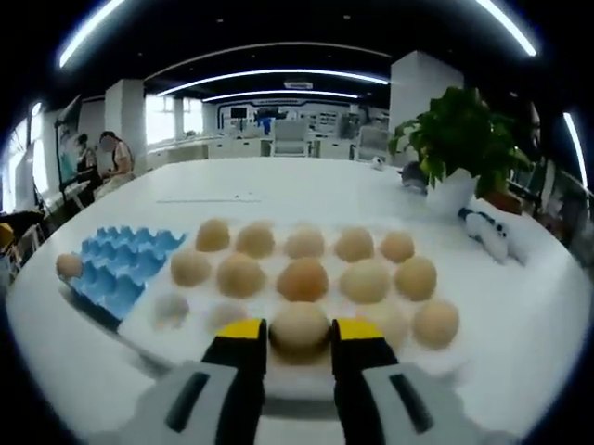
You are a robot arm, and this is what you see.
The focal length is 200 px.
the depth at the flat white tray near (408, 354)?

Its depth is about 9.7 cm.

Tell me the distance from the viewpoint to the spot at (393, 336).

The depth is 10.8 cm.

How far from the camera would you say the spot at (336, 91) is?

The spot at (336, 91) sits about 512.2 cm away.

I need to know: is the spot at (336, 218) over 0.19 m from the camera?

yes

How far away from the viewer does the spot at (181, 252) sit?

Depth: 16.7 cm.

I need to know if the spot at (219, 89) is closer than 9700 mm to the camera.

yes

